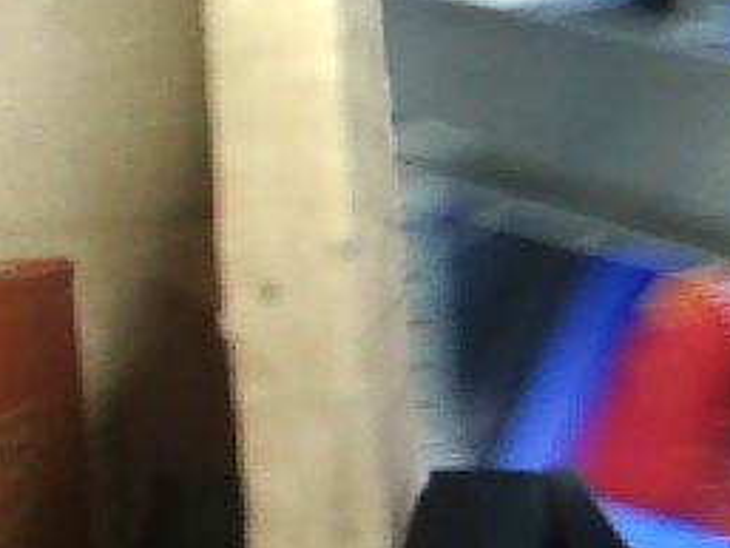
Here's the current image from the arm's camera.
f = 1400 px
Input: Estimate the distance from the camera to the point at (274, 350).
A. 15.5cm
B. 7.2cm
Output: B
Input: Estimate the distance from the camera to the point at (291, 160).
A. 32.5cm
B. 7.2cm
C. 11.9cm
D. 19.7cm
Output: B
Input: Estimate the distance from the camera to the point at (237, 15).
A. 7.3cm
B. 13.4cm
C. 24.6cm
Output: A
